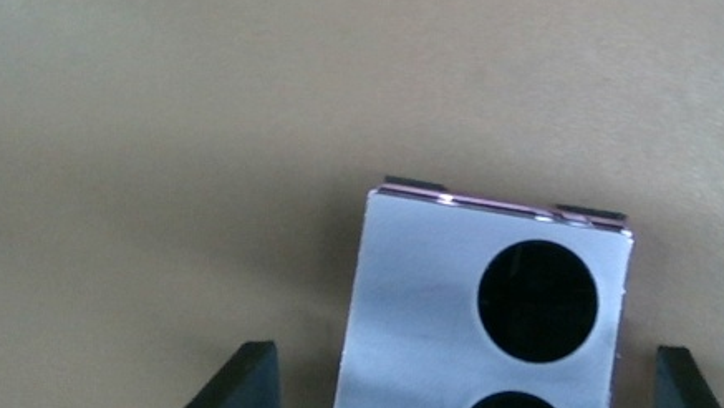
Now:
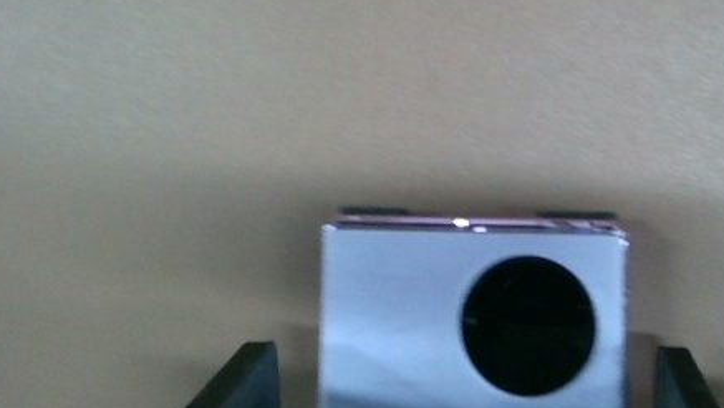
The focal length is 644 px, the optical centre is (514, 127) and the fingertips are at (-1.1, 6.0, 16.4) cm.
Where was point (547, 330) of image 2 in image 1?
[553, 308]
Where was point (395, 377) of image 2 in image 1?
[415, 330]
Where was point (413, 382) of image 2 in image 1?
[430, 336]
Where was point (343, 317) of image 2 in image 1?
[375, 271]
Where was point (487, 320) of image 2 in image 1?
[501, 300]
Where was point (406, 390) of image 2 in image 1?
[423, 343]
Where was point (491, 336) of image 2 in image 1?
[502, 313]
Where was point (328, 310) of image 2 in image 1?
[362, 266]
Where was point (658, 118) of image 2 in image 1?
[674, 138]
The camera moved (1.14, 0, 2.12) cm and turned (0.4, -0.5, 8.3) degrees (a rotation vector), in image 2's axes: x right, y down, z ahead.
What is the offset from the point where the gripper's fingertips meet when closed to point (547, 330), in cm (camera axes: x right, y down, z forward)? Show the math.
In image 1: (553, 308)
Lens distortion: small
With the camera's turn undone = (553, 308) rotated by (-0.4, 0.5, -8.3) degrees = (585, 305)
Parallax in x = 585 - 547 = 38 px
Pixels from centre = 585 - 514 = 71 px
Depth = (focal length * move right - pixels from centre * move ahead) / parallax = (644 * 1.14 - 71 * 2.12) / 38 = (734.16 - 150.52) / 38 = 583.64 / 38 = 15.4 cm
Right of the camera = (x - centre x) * depth / focal length = (547 - 514) * 15.4 / 644 = 0.8 cm
Down from the camera = (y - centre y) * depth / focal length = (330 - 127) * 15.4 / 644 = 4.9 cm
From the fingertips = (right, down, depth) - fingertips = (0.8, 4.9, 15.4) - (-1.1, 6.0, 16.4) = (1.9, -1.1, -1.0) cm
Between the fingers? maybe
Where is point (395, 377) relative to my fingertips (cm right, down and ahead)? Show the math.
In image 1: (415, 330)
Lens distortion: small
With the camera's turn undone = (415, 330) rotated by (-0.4, 0.5, -8.3) degrees = (451, 346)
Parallax in x = 451 - 395 = 56 px
Pixels from centre = 451 - 514 = -63 px
Depth = (focal length * move right - pixels from centre * move ahead) / parallax = (644 * 1.14 - (-63) * 2.12) / 56 = (734.16 - (-133.56)) / 56 = 867.72 / 56 = 15.5 cm
Right of the camera = (x - centre x) * depth / focal length = (395 - 514) * 15.5 / 644 = -2.9 cm
Down from the camera = (y - centre y) * depth / focal length = (377 - 127) * 15.5 / 644 = 6.0 cm
From the fingertips = (right, down, depth) - fingertips = (-2.9, 6.0, 15.5) - (-1.1, 6.0, 16.4) = (-1.8, 0.0, -0.9) cm
Between the fingers? yes
